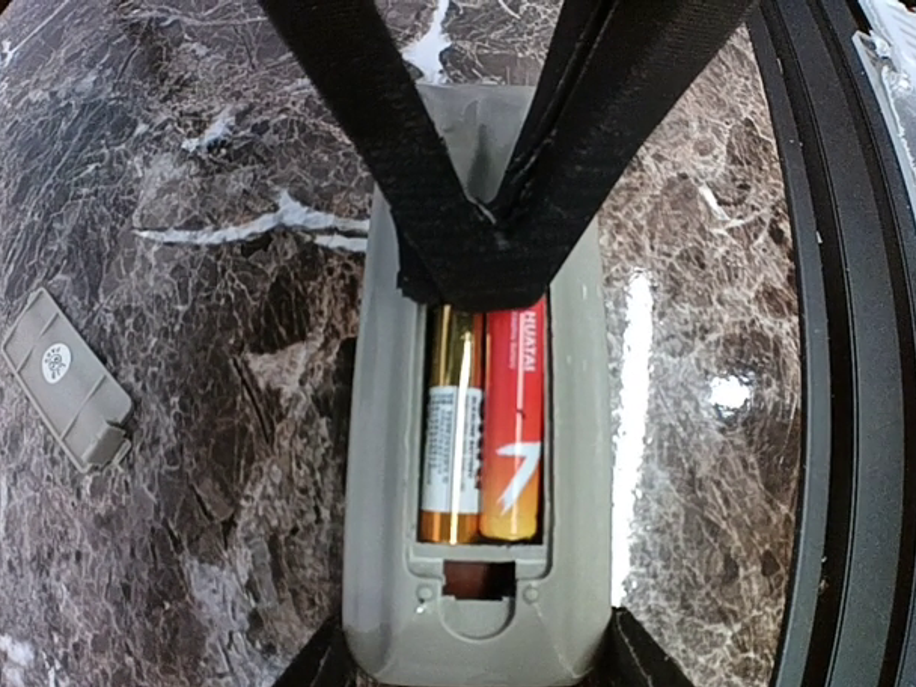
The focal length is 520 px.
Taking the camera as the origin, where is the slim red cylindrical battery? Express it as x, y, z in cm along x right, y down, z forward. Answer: (0.8, -0.5, 8.9)
